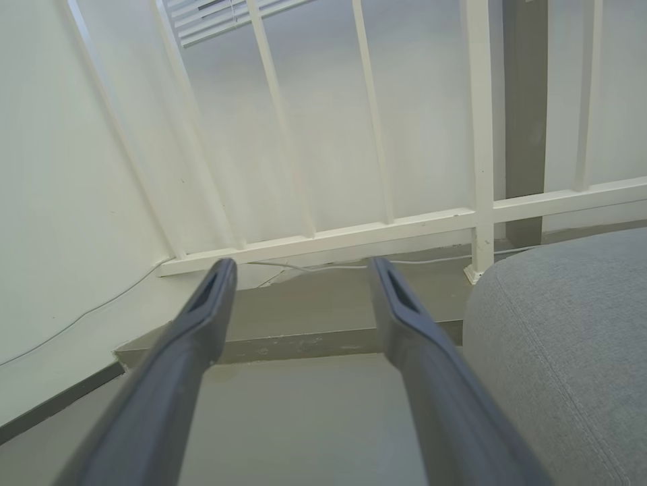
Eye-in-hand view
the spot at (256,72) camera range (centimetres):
85.5
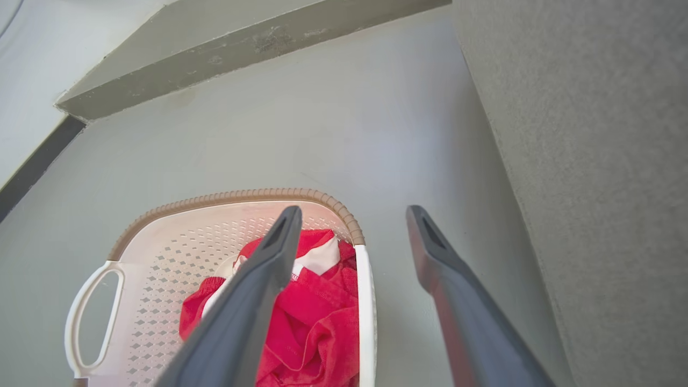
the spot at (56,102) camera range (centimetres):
60.7
